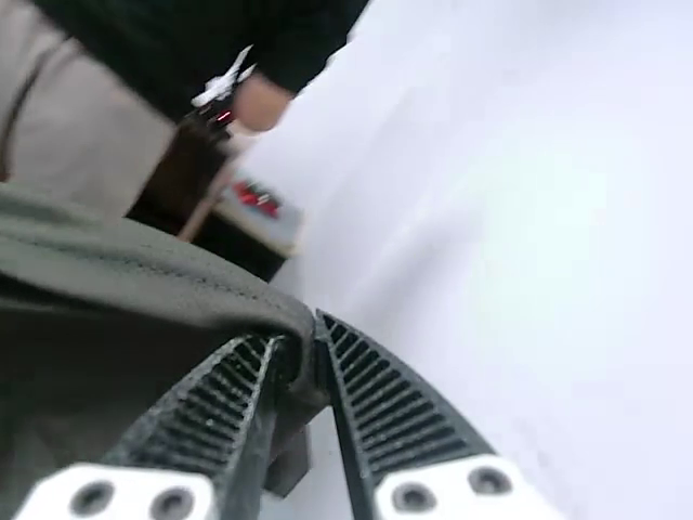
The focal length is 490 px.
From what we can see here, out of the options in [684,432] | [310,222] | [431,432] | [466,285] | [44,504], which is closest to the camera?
[44,504]

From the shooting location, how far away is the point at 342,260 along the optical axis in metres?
1.12

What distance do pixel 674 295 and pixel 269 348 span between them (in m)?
0.50

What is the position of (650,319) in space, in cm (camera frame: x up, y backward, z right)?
(-6.5, -48.4, 30.4)

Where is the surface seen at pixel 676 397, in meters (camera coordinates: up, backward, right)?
(-0.126, -0.430, 0.294)

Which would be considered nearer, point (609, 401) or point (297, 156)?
point (609, 401)

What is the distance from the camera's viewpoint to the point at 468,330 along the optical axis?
0.68 m

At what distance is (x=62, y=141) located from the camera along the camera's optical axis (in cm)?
65.3

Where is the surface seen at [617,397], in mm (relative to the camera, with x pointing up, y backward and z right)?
(-137, -471, 265)

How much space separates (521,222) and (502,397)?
0.26 meters

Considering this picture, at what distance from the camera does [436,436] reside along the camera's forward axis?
0.09m

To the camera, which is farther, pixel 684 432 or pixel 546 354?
pixel 546 354

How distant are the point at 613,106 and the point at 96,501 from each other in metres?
0.77

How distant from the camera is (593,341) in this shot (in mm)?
521

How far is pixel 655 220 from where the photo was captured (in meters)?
0.54

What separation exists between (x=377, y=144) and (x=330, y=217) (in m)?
0.22

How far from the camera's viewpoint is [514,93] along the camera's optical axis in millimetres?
887

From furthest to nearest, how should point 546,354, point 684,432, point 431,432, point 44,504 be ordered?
point 546,354 > point 684,432 > point 431,432 > point 44,504

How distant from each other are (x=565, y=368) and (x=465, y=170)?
1.485 feet

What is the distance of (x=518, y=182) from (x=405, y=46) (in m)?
0.79

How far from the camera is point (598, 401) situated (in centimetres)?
48.5

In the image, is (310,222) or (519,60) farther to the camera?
(310,222)

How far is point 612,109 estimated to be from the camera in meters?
0.68
